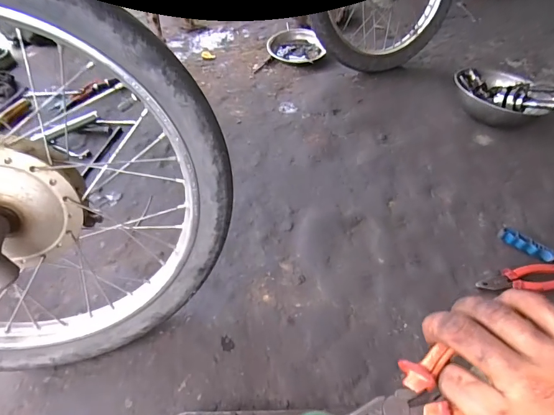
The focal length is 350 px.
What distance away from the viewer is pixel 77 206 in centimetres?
45.0

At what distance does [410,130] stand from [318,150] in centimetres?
26.6

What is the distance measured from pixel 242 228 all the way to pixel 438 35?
3.842 feet

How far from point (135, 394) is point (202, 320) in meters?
0.143

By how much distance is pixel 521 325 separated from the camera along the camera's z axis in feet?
0.659

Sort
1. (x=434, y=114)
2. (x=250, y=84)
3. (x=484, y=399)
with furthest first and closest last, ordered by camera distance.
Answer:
(x=250, y=84), (x=434, y=114), (x=484, y=399)

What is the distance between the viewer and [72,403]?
53.5 centimetres

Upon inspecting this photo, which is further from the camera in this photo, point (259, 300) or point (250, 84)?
point (250, 84)

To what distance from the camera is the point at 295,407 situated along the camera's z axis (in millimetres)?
531

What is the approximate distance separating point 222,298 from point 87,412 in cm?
25.5

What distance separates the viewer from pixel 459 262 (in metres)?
0.695

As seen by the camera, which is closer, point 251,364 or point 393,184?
point 251,364

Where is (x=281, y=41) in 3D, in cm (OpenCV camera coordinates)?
(1.9, -59.3, 126.6)

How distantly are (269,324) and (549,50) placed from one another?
1.424 metres

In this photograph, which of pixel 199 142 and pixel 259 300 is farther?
pixel 259 300

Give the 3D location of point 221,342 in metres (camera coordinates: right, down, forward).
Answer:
(-0.092, 0.224, 0.590)

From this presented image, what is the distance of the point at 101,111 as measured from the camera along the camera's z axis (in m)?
1.074

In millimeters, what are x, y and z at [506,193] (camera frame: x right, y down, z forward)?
(544, -33, 824)

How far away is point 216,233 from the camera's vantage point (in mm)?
519

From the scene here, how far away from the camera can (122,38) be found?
376mm

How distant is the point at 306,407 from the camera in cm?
52.9

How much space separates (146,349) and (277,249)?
0.294 metres

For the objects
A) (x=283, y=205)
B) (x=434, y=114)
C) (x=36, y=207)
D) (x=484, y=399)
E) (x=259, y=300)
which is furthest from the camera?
(x=434, y=114)
